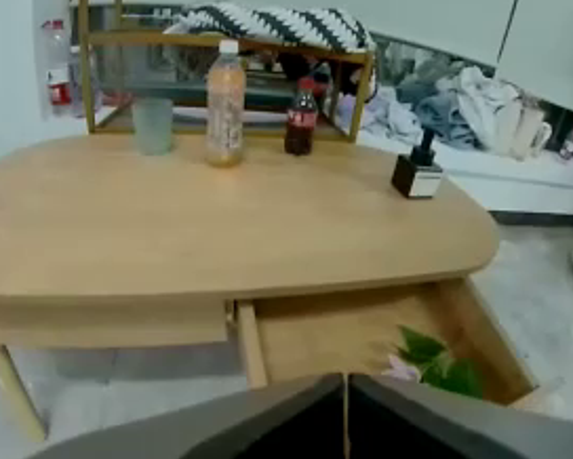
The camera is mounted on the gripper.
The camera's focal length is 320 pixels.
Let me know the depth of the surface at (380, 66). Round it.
134 cm.
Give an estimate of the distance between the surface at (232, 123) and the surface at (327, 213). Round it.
23 cm.
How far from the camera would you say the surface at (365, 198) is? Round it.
54 cm.
